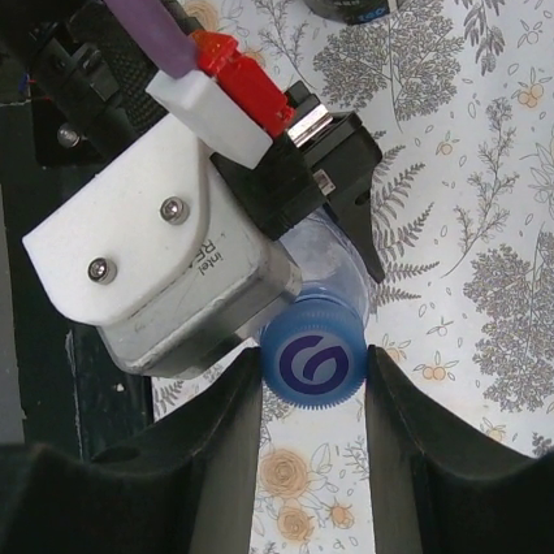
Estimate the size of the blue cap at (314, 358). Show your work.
Actual size ≈ 3.1 cm
Edges: (314, 298), (314, 407)
Size in the image = 407 − 298 = 109 px
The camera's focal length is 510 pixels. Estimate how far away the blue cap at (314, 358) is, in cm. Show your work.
Distance from the camera = focal length × actual size ÷ size in the image = 510 × 3.1 ÷ 109 = 14.5 cm
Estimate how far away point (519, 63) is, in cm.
35.5
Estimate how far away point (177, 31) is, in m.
0.081
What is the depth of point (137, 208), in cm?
10.7
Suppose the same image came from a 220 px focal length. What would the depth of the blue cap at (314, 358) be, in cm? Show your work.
Distance from the camera = focal length × actual size ÷ size in the image = 220 × 3.1 ÷ 109 = 6.3 cm
